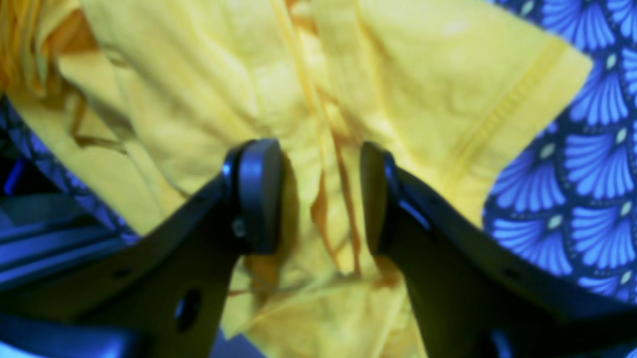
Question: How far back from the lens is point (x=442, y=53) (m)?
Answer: 0.091 m.

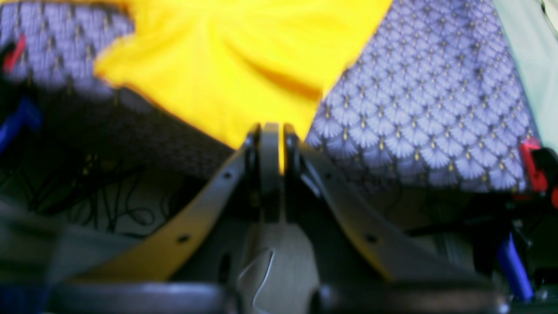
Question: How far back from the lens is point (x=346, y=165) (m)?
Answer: 0.248 m.

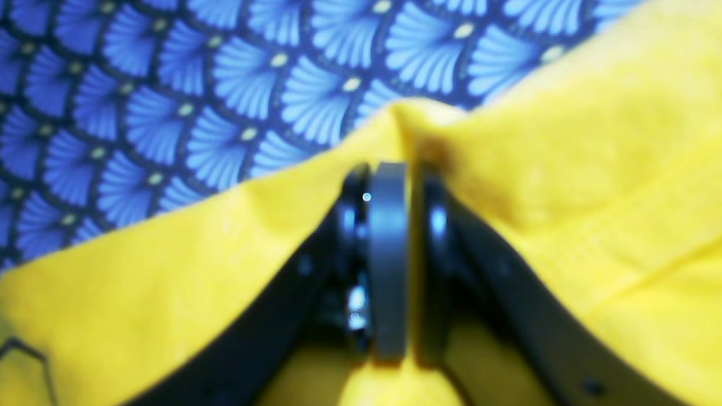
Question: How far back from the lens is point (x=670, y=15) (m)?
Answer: 0.118 m.

